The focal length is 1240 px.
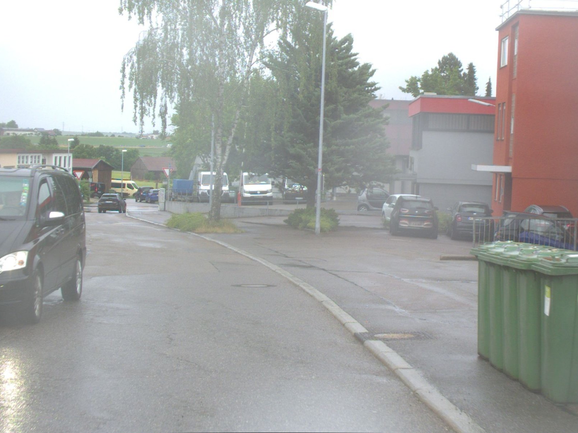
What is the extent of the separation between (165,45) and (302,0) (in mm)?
5582

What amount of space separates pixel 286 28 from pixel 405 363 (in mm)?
39254

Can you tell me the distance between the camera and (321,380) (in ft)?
34.2

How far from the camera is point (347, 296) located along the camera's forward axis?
60.0ft

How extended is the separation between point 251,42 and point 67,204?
114 feet

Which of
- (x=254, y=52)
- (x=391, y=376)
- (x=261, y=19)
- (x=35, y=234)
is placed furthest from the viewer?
(x=254, y=52)

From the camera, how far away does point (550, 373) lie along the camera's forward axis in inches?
371

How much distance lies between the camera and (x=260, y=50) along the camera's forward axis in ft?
163

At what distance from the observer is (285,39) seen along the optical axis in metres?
49.9

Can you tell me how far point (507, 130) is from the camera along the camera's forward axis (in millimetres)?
59742

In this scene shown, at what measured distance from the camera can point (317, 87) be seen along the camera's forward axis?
166ft

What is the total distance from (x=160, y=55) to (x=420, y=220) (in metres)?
12.7

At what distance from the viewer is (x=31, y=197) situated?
1627 centimetres

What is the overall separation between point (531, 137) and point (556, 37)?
431 centimetres

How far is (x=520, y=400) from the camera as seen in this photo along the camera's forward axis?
9282mm

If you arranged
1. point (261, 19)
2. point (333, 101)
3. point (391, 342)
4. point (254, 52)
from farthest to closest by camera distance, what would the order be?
point (254, 52)
point (261, 19)
point (333, 101)
point (391, 342)

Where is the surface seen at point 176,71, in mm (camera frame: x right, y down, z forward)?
(-4381, -5629, 48111)

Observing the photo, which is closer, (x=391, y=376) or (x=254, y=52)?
(x=391, y=376)

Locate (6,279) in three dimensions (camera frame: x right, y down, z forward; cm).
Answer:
(-326, 73, 1425)

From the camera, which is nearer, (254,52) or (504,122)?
(254,52)

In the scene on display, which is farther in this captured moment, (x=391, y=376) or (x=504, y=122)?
(x=504, y=122)

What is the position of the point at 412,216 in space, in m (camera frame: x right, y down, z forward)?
(4.73, 0.01, 47.47)

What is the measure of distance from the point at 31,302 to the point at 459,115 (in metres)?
52.9
